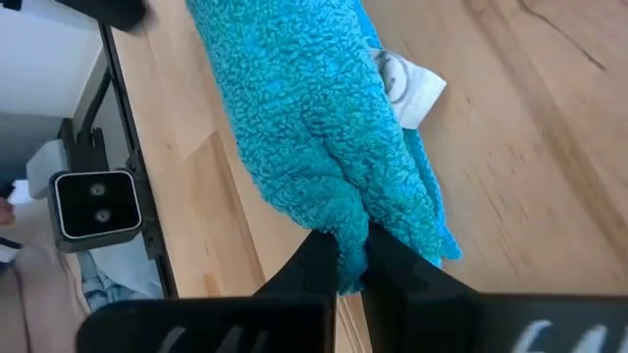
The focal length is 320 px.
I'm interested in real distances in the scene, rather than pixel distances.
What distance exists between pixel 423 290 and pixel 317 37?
77 mm

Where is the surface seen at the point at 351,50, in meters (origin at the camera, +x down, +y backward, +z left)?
(-0.039, -0.097, -0.011)

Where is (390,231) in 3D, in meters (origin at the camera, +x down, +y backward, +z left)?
(0.016, -0.095, -0.022)

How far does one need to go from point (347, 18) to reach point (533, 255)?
0.087m

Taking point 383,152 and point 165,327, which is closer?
point 165,327

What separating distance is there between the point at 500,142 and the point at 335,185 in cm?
4.9

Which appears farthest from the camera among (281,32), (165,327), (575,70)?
(281,32)

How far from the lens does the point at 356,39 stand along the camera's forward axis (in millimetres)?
97

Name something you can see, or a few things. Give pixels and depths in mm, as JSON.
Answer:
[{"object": "white label", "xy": [407, 83], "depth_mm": 99}]

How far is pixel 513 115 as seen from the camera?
88 millimetres

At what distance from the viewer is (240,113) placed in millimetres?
103

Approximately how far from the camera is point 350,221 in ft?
0.302

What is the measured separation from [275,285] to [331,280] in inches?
0.44

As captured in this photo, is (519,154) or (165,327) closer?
(165,327)

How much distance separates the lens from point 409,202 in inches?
3.70

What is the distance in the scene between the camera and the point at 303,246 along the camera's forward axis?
82 millimetres

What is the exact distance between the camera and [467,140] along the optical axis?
95mm

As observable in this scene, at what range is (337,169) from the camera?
3.89 inches
